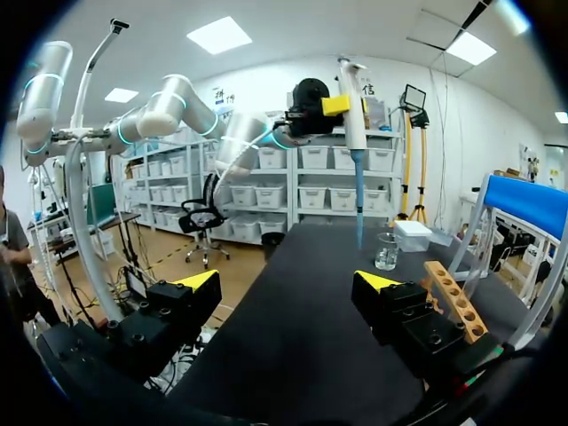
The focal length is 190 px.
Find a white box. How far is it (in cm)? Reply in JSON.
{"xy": [312, 194], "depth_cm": 191.0}
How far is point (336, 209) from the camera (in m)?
1.877
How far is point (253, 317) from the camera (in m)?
0.287
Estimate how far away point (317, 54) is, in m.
1.951
